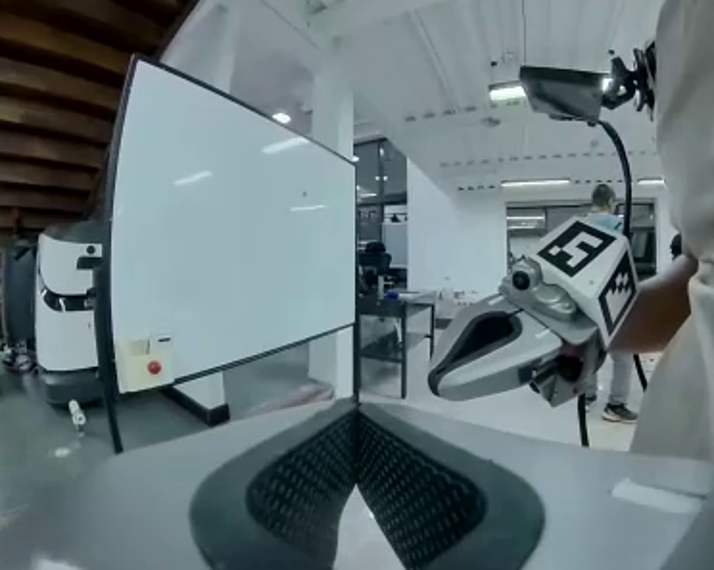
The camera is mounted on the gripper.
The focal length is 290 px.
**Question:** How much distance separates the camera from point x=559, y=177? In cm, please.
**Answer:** 369.3 centimeters.

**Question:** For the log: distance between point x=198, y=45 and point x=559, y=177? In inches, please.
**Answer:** 185.6 inches.

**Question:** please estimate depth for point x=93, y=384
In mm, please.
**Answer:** 1275 millimeters.

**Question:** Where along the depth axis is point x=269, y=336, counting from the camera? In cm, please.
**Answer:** 103.5 centimeters.

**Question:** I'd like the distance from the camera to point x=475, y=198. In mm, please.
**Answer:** 4610 millimeters.

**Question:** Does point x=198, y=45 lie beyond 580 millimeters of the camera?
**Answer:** Yes.

